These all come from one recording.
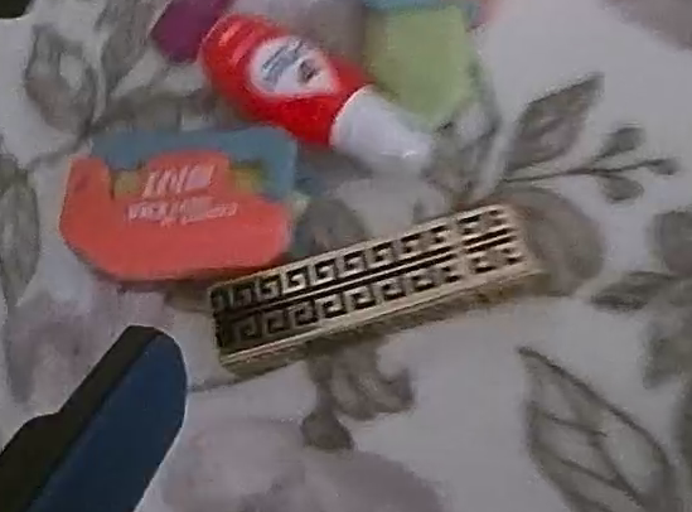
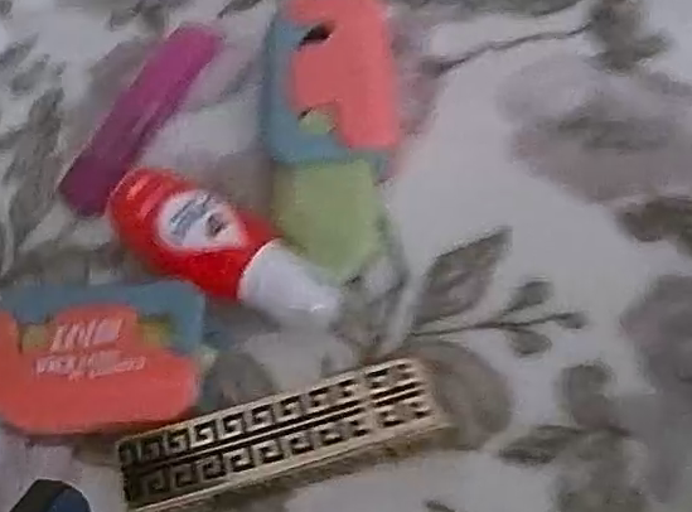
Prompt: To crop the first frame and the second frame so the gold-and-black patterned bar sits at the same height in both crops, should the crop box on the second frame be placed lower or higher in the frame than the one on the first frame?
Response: Lower

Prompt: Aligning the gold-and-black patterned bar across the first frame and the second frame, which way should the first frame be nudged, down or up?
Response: Down

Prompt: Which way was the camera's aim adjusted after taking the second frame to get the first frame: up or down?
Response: Down

